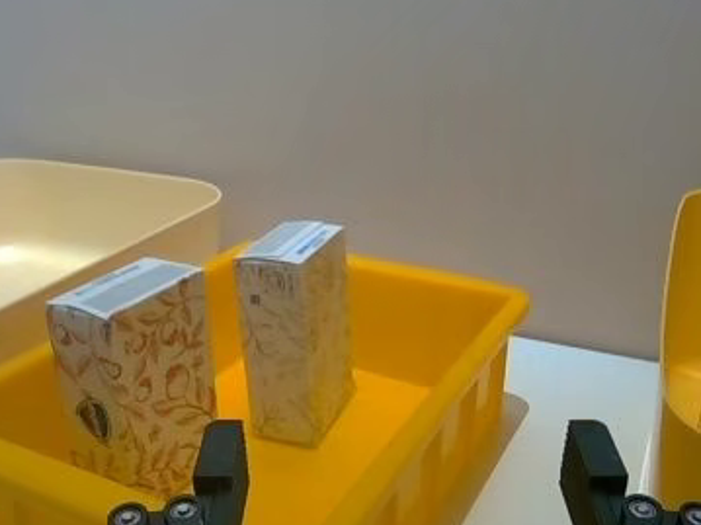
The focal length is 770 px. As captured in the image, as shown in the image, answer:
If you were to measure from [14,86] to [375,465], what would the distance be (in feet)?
1.682

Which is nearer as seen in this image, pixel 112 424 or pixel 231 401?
pixel 112 424

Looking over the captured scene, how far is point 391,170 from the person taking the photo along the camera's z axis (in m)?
0.522

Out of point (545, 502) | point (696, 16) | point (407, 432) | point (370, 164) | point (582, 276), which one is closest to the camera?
point (407, 432)

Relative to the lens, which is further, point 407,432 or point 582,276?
point 582,276

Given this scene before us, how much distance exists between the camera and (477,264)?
52.0 cm

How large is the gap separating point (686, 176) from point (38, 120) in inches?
19.51

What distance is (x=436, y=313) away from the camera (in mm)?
428

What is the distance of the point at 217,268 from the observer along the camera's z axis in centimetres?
43.9

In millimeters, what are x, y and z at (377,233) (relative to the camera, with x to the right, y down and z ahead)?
(19, -20, 542)

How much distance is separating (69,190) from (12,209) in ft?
0.193

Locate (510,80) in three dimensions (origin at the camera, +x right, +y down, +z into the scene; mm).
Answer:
(98, -111, 472)

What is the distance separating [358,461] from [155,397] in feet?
0.361

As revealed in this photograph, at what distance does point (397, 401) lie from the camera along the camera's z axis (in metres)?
0.433

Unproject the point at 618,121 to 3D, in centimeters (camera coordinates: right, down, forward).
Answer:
(15.9, -8.3, 45.5)

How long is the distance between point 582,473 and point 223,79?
45.1 centimetres

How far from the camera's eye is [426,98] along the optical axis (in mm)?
496

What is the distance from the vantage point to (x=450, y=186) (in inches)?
20.06

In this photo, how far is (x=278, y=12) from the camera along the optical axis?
517mm

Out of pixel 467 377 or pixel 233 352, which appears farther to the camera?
pixel 233 352

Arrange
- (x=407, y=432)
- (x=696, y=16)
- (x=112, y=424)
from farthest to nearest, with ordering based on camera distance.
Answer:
(x=696, y=16) > (x=112, y=424) > (x=407, y=432)

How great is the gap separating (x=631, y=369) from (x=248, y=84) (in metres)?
0.321

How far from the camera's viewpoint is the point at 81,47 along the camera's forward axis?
59.3 cm
